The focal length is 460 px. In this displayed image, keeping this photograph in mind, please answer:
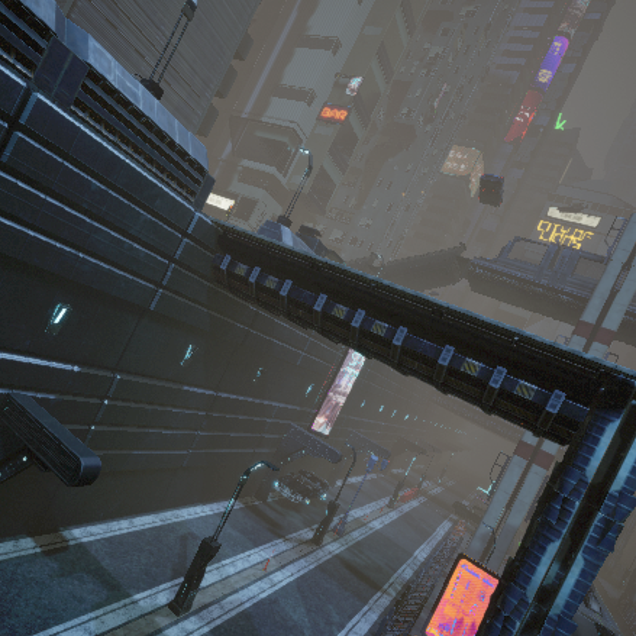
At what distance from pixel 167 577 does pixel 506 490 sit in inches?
959

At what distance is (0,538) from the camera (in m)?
13.3

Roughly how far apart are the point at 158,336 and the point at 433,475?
221ft

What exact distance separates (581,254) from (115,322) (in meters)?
33.2

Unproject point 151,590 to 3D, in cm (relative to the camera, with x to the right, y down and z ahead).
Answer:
(-555, 903, 1460)

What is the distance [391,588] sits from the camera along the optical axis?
80.5ft

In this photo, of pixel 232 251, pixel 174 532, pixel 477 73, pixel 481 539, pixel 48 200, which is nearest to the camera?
pixel 48 200

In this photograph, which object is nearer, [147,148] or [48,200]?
[48,200]

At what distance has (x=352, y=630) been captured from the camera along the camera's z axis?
61.0ft

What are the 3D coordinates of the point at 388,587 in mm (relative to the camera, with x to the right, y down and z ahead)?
(3635, 14231, 24514)

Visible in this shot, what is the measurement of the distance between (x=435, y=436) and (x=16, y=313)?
253ft

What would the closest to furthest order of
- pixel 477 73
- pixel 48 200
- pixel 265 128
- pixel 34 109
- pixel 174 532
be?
pixel 34 109 → pixel 48 200 → pixel 174 532 → pixel 265 128 → pixel 477 73

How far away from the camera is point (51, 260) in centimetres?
1128

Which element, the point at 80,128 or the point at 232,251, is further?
the point at 232,251

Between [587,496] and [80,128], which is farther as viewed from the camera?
[587,496]

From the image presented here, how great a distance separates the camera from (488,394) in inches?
482

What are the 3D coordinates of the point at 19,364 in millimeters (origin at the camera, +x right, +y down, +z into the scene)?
(-7928, 1231, 11514)

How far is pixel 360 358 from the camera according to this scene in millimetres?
33707

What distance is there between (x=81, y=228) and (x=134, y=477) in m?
10.5

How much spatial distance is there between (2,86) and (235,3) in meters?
22.2

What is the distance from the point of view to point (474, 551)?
105 feet

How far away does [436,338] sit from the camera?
13110 mm

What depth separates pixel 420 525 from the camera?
40.4 metres
